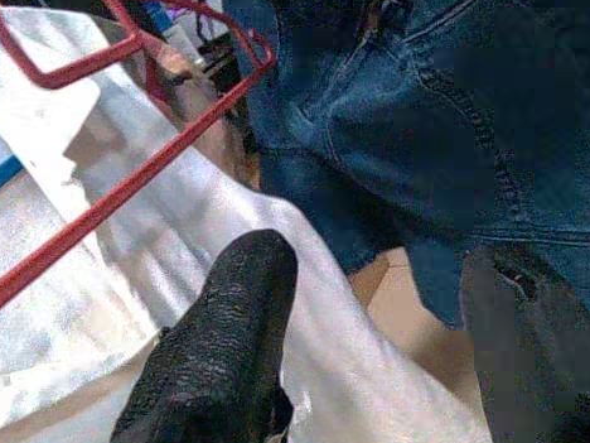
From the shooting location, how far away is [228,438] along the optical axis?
6.2 centimetres

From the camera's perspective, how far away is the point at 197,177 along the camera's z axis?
395 mm

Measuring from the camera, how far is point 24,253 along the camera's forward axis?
0.267 metres

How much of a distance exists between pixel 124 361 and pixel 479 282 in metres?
0.230

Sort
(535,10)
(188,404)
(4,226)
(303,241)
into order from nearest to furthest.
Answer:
(188,404), (535,10), (4,226), (303,241)

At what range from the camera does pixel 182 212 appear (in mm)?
376

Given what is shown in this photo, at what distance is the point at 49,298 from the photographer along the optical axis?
0.267 meters

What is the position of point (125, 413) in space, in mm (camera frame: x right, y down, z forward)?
(-20, 23, 63)

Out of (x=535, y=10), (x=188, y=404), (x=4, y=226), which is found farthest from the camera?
(x=4, y=226)

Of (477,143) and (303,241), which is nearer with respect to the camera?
(477,143)

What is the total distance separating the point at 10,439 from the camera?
8.83 inches

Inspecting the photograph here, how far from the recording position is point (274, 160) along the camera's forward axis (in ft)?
1.309

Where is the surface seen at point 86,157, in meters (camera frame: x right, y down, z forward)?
(-0.120, -0.037, 0.308)

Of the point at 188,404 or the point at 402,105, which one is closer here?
the point at 188,404

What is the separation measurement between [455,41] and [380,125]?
0.234 feet

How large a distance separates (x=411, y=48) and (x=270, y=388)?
200 mm

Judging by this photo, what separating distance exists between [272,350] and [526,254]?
4.6 centimetres

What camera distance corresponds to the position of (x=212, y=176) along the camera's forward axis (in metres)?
0.399

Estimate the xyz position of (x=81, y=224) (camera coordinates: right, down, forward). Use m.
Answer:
(-0.097, 0.001, 0.243)

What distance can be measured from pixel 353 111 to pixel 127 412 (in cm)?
24.3

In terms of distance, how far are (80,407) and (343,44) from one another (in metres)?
0.227

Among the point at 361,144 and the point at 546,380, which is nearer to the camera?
the point at 546,380

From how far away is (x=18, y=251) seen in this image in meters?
0.265
